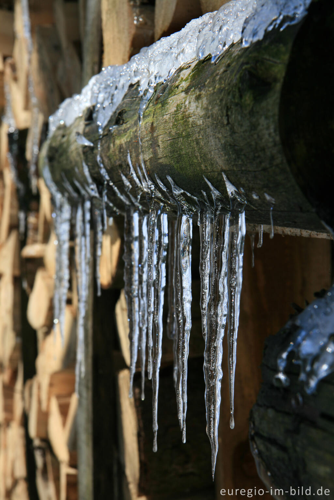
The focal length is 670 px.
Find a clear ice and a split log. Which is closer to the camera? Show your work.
Clear ice: pixel (235, 281), depth ≈ 61.5 cm
Split log: pixel (109, 255), depth ≈ 104.0 cm
Comparison: 61.5 < 104.0
Closer to the camera: clear ice
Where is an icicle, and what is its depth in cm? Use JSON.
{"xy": [215, 314], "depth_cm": 64.5}
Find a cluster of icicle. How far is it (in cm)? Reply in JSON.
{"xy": [151, 278], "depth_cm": 73.1}
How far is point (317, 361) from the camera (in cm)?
47.9
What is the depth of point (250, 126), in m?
0.50
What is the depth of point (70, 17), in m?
1.21
